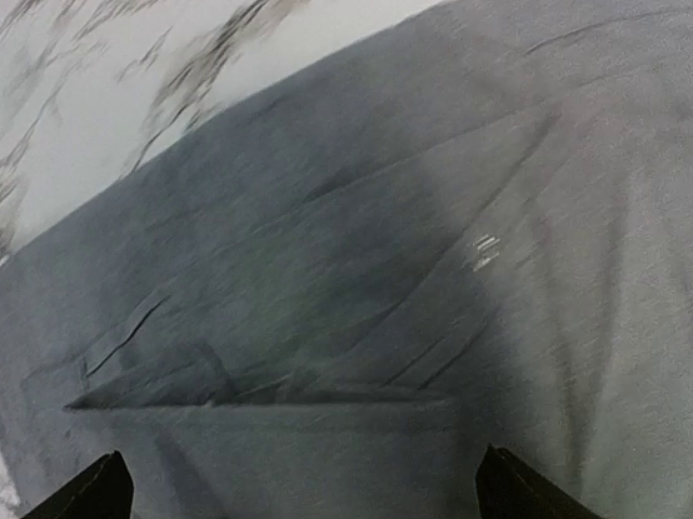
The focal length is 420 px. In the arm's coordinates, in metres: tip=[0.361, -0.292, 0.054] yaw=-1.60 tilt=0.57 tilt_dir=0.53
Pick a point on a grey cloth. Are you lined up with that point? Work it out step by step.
Grey cloth: at (413, 258)
Going straight down, the gripper lands at: (344, 431)
Offset right in the image: about 0.022 m
Offset up in the image: about 0.055 m
Image right, in the arm's axes = (cos(yaw), sin(yaw)) = (cos(-1.60), sin(-1.60)) = (-0.029, -1.000)
Image up, in the arm's axes = (-sin(yaw), cos(yaw)) = (1.000, -0.029)
Move = offset right * image right + offset up * image up = 0.022 * (-0.029, -1.000) + 0.055 * (1.000, -0.029) = (0.054, -0.024) m
Goal = tip + move = (0.361, -0.292) + (0.054, -0.024) = (0.415, -0.316) m
Distance to move = sqrt(0.054^2 + (-0.024)^2) = 0.059 m
Lined up (within 0.02 m)? 0.059 >= 0.02, so no
